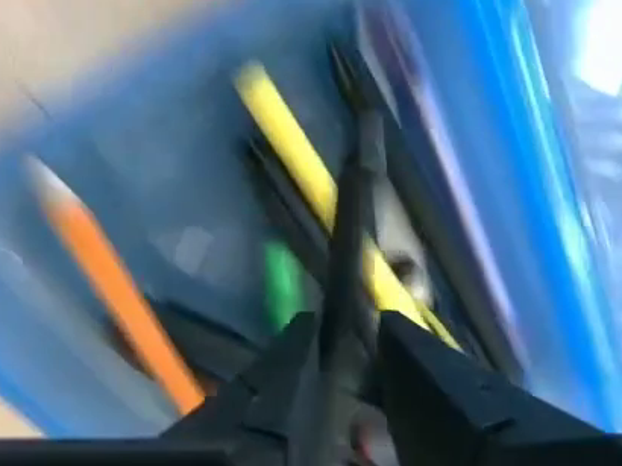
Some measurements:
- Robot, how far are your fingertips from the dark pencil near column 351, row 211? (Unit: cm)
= 4.2
